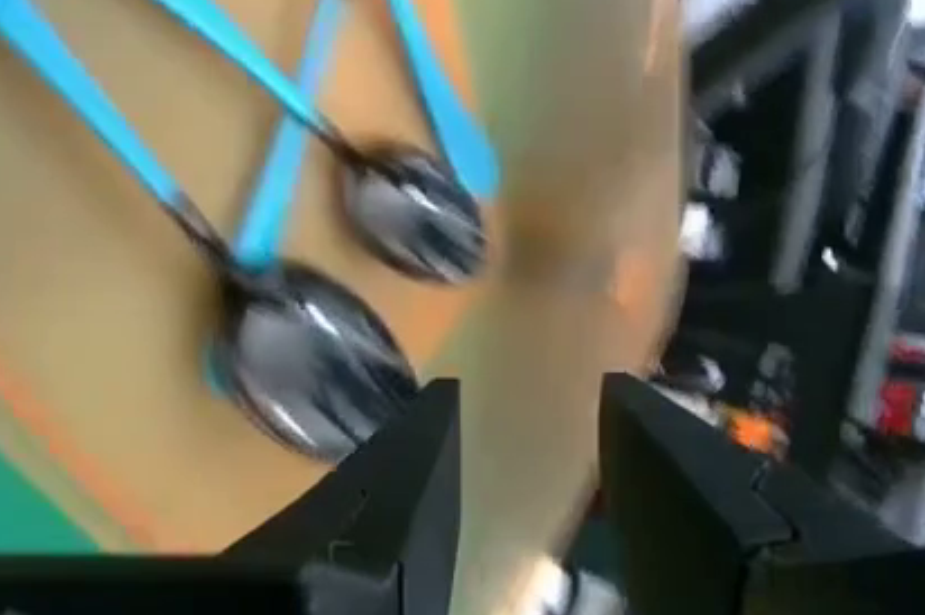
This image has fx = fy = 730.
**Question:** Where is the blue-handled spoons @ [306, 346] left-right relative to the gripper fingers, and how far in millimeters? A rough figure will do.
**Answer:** Left 43 mm

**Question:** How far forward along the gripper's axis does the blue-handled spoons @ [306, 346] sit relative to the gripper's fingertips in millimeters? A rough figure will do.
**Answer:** 53 mm

